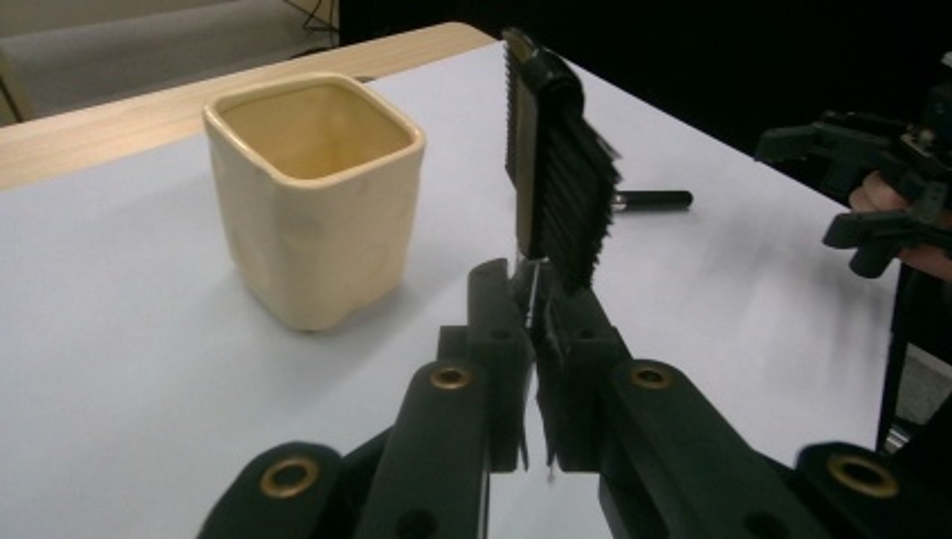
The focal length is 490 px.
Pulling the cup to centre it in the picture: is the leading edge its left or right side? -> Right
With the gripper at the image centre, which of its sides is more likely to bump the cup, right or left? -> Left
